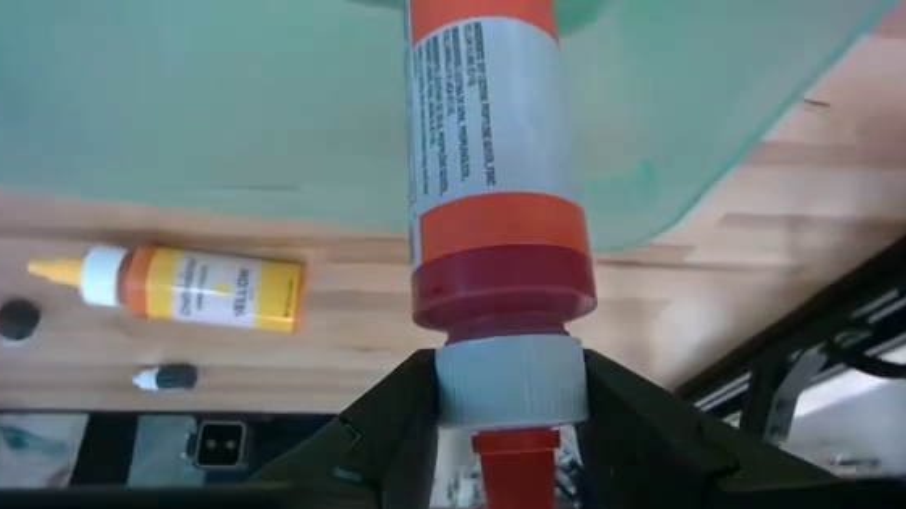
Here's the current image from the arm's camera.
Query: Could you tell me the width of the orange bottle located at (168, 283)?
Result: 3.3 centimetres
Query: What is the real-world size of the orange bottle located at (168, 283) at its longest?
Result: 12.4 centimetres
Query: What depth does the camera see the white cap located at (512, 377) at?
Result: 8.9 centimetres
